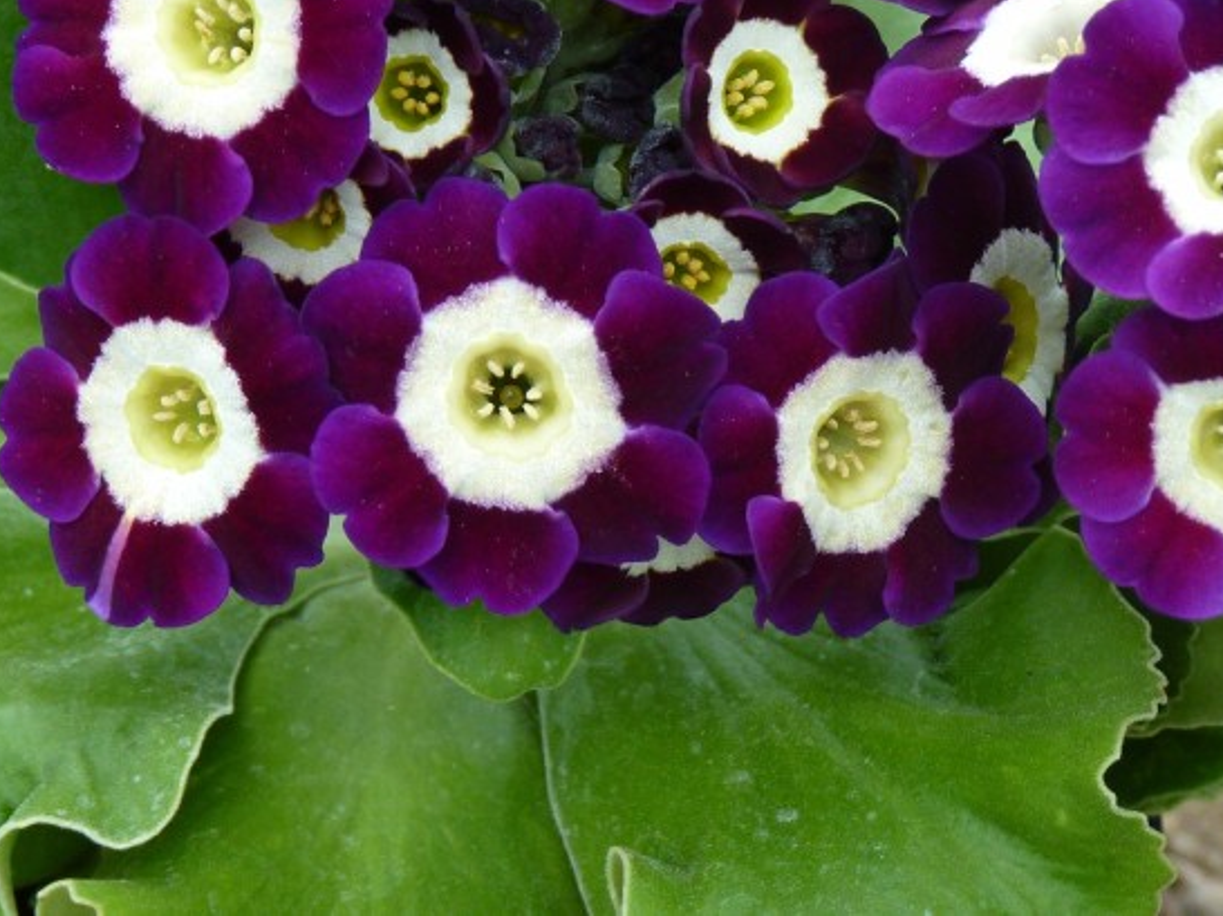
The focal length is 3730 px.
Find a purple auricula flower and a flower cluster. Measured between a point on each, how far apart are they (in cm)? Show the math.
Purple auricula flower: at (511, 393), depth: about 21.7 cm
Flower cluster: at (820, 225), depth: about 23.1 cm
Offset across the image: about 2.0 cm
Depth offset = 23.1 - 21.7 = 1.4 cm
Straight-line distance = sqrt(offset across the image^2 + depth offset^2) = sqrt(2.0^2 + 1.4^2) = 2.4 cm
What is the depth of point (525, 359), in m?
0.217
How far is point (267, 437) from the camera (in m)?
0.216
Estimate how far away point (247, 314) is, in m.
0.215
